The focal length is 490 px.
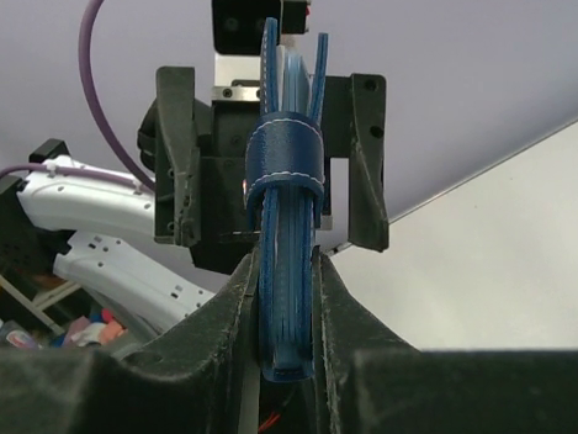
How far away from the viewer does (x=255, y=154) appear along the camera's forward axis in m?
0.136

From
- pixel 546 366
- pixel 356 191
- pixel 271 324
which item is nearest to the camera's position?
pixel 546 366

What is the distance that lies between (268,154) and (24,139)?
2.334ft

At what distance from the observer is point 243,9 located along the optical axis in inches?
11.24

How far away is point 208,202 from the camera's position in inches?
11.22

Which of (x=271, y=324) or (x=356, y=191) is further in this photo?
(x=356, y=191)

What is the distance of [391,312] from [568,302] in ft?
0.713

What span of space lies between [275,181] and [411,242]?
64.0 cm

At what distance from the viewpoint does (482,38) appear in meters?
0.722

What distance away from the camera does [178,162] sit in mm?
239

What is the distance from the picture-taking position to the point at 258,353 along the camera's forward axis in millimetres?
115

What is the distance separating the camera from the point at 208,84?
2.317ft

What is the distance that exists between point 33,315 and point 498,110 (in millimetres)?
2490

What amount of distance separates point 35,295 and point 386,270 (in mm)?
2324

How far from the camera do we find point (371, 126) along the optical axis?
0.883ft

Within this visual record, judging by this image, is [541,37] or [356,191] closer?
[356,191]

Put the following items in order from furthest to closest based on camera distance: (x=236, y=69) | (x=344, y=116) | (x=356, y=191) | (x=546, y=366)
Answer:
(x=236, y=69) → (x=344, y=116) → (x=356, y=191) → (x=546, y=366)

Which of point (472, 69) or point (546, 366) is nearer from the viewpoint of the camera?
point (546, 366)

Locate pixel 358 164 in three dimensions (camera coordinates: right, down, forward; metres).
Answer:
(0.036, -0.027, 0.251)

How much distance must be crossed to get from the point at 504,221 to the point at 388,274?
7.04 inches

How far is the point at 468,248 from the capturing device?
2.157 feet

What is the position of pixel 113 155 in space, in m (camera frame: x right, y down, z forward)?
(-0.265, -0.093, 0.742)

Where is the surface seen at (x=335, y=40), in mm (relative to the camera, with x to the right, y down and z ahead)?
(69, -261, 703)
